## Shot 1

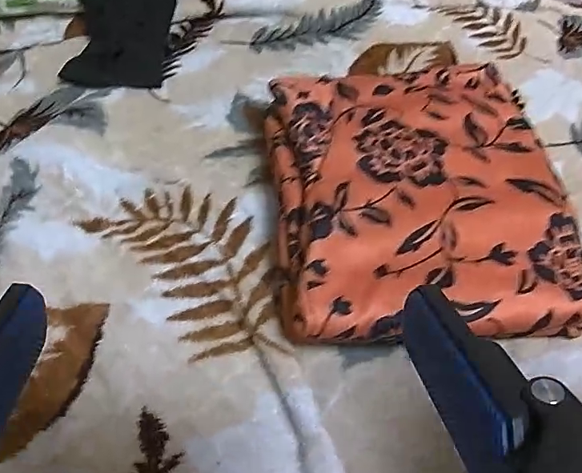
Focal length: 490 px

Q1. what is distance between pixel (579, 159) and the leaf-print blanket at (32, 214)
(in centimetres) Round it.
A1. 53 centimetres

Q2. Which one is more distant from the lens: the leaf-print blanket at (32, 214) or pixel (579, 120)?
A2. pixel (579, 120)

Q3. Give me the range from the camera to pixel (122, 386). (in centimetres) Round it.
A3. 28 centimetres

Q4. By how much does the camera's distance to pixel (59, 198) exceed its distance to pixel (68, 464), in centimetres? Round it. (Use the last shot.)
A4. 11 centimetres

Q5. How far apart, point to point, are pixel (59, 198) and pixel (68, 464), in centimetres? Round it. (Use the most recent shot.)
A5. 21 centimetres

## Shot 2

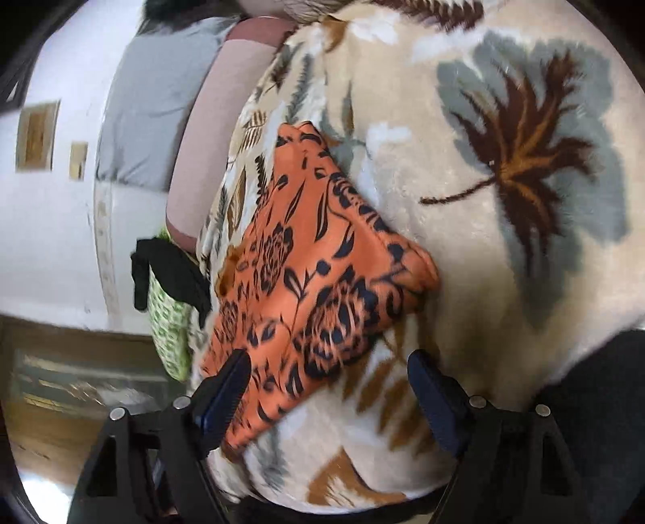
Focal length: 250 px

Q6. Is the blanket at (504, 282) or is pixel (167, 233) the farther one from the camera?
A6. pixel (167, 233)

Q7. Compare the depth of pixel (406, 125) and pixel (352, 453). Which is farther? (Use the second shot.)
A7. pixel (352, 453)

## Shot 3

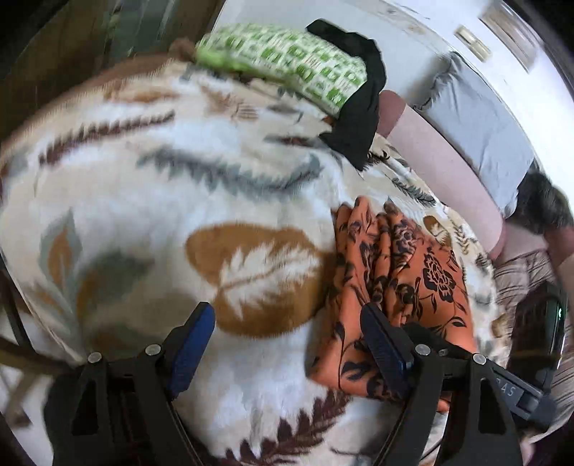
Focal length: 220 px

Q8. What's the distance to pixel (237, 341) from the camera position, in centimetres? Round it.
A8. 15 centimetres

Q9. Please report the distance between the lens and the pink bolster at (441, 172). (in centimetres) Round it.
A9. 57 centimetres

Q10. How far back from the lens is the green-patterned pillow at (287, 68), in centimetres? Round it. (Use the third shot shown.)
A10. 39 centimetres

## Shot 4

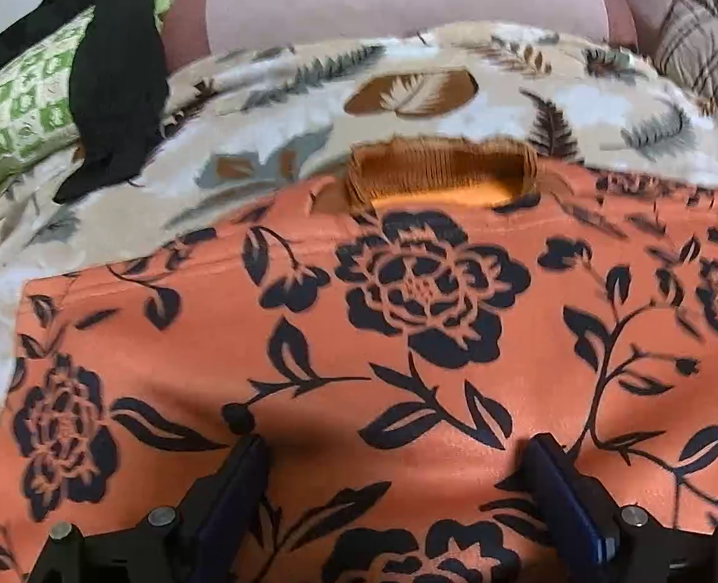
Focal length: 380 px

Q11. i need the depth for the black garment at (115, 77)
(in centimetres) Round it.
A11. 34 centimetres

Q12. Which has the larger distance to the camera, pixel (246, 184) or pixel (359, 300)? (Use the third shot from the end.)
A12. pixel (246, 184)

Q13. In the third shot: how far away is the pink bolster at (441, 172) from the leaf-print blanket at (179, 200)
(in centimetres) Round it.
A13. 75 centimetres

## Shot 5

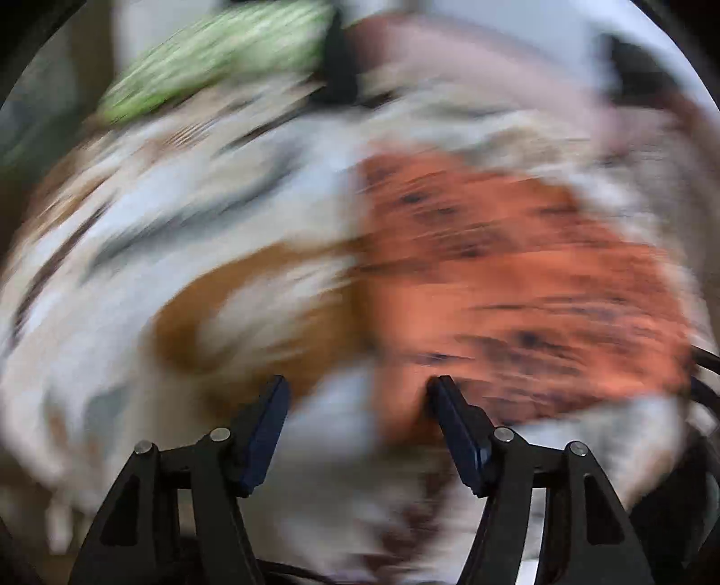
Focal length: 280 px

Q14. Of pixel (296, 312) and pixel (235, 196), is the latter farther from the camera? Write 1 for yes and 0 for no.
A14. 1

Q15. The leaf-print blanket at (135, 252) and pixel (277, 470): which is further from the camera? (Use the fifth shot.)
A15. the leaf-print blanket at (135, 252)

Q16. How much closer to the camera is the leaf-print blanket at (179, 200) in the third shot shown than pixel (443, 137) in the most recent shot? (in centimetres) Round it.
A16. 15 centimetres

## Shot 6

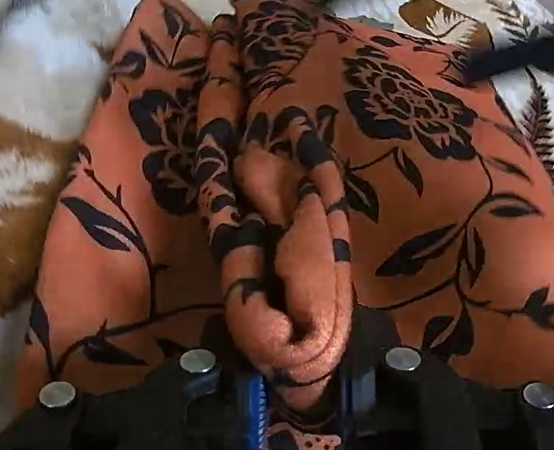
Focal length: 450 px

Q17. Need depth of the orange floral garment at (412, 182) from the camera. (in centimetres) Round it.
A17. 17 centimetres

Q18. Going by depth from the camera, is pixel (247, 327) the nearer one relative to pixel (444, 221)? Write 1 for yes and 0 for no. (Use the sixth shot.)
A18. 1

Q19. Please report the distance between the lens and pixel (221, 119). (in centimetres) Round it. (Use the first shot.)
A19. 46 centimetres

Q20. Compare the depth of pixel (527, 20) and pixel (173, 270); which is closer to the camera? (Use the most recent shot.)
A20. pixel (173, 270)

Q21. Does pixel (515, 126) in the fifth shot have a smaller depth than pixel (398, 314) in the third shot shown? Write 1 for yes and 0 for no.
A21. 0

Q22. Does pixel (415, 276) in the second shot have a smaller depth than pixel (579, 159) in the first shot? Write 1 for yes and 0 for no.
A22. 1

